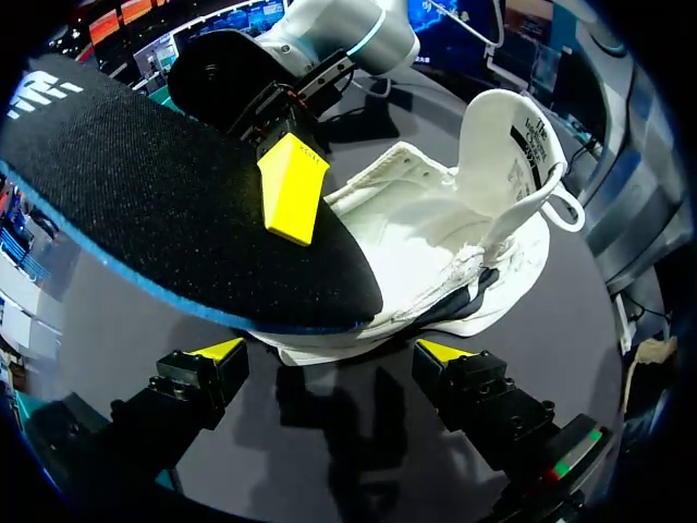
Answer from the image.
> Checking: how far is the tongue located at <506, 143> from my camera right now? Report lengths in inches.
3.1 in
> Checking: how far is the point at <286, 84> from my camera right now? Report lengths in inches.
4.3 in
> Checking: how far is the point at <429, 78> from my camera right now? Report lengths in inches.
20.7 in
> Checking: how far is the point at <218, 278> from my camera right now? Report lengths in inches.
2.0 in
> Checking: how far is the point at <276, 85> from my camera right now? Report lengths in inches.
4.1 in
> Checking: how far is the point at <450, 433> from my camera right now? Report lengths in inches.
5.3 in
